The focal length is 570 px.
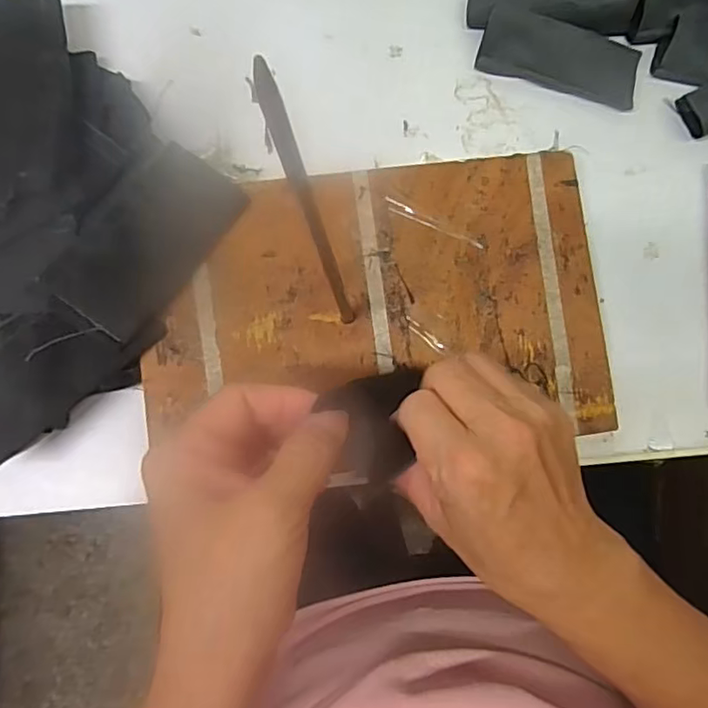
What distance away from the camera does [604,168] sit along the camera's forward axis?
0.359 m

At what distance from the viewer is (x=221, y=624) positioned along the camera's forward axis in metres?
0.198

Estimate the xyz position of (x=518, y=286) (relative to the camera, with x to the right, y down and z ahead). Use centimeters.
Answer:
(10.2, -4.2, 34.1)

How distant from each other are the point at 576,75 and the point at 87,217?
30.5cm

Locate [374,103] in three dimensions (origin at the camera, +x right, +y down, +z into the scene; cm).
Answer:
(1.5, -16.1, 37.2)

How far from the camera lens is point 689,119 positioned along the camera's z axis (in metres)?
0.352

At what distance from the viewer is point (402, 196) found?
1.149ft

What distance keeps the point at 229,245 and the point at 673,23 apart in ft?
1.025

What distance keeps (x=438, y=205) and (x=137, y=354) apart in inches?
7.68

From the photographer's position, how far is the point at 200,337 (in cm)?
34.6

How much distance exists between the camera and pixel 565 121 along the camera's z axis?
36.2 cm

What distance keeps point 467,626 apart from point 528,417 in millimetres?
159

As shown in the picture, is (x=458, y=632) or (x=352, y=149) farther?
(x=352, y=149)

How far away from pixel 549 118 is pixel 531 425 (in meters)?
0.240

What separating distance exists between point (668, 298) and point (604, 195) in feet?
0.258

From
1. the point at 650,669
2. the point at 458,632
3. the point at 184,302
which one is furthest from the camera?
the point at 184,302

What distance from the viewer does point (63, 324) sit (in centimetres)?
32.8

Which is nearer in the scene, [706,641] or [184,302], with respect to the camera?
[706,641]

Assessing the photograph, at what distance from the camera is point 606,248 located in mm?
355

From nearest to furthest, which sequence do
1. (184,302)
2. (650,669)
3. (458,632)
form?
1. (650,669)
2. (458,632)
3. (184,302)

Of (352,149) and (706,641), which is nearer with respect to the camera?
(706,641)

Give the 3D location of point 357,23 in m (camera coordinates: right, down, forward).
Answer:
(0.005, -0.216, 0.378)

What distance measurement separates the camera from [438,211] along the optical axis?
0.348 metres
